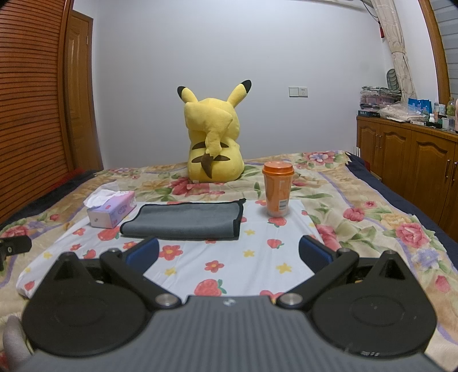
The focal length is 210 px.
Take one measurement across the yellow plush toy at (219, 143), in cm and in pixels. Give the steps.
Actual span ≈ 36.0 cm
Opposite edges: (215, 98), (223, 182)
Apparent span = √((223 - 215)² + (182 - 98)²) = 84 px
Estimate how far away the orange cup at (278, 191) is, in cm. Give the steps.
Actual span ≈ 14.5 cm
Opposite edges: (278, 161), (278, 216)
Apparent span = 216 - 161 = 55 px
Depth = focal length × actual span / apparent span = 210 × 14.5 / 55 = 55.4 cm
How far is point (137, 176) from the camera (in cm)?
104.4
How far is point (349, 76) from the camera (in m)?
1.554
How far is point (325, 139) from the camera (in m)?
1.804
